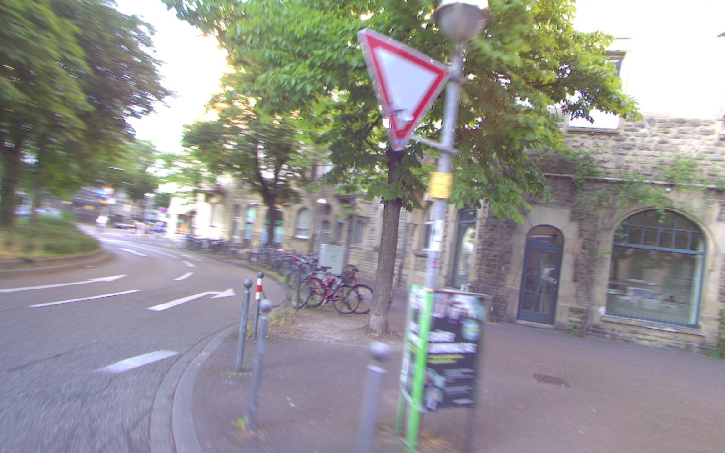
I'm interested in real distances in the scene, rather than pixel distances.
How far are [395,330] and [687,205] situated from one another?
324 inches

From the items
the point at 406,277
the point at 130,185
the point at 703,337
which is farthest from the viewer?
the point at 130,185

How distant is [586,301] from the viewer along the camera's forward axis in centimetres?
1142

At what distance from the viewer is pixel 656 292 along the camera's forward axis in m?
15.2

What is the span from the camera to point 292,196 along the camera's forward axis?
26900 millimetres

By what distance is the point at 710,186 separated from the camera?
421 inches

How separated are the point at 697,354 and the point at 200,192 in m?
32.3

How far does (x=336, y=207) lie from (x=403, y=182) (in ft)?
60.5

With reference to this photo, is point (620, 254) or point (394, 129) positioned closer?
point (394, 129)

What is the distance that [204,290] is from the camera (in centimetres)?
1202

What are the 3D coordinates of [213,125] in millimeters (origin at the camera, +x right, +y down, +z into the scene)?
(-7770, -5119, 24505)

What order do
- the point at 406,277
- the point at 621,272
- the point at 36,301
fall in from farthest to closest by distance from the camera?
the point at 406,277, the point at 621,272, the point at 36,301

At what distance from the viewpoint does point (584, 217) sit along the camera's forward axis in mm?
11575

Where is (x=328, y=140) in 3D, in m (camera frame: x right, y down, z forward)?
(-0.75, -1.88, 10.37)

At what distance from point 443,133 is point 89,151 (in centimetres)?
2005

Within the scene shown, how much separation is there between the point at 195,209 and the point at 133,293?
2609 cm

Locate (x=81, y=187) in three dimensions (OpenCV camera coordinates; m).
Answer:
(-11.86, -1.54, 19.92)

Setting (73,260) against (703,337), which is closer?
(703,337)

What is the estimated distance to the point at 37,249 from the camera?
44.7ft

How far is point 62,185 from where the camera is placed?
22.5m

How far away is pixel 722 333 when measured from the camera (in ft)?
34.0

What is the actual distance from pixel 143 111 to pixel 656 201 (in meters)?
15.7

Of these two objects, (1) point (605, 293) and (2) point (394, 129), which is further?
(1) point (605, 293)
